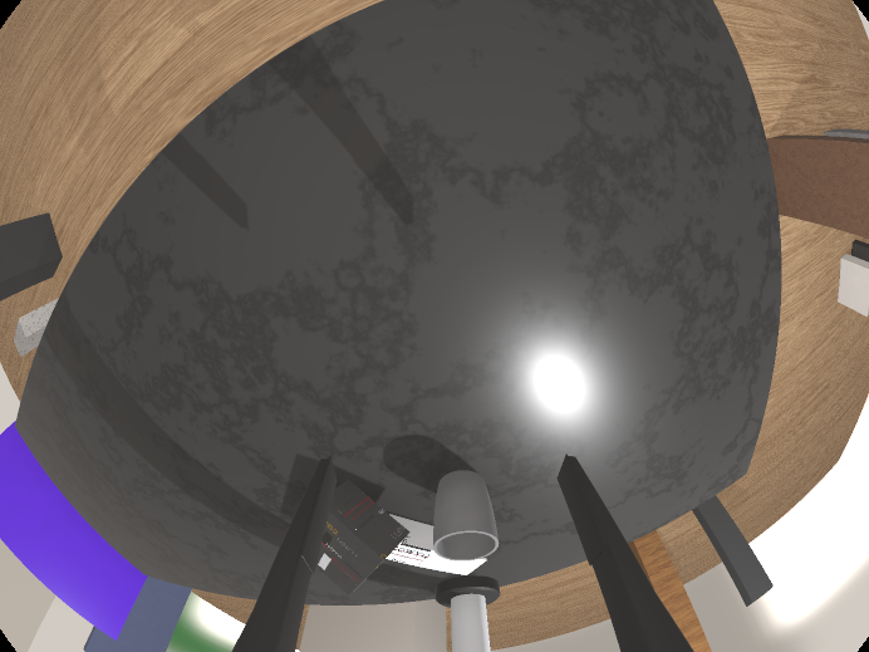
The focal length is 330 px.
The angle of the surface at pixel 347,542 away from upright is 60°.
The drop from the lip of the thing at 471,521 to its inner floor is 2.4 inches.
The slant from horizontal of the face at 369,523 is 90°.
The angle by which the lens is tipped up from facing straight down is 22°.
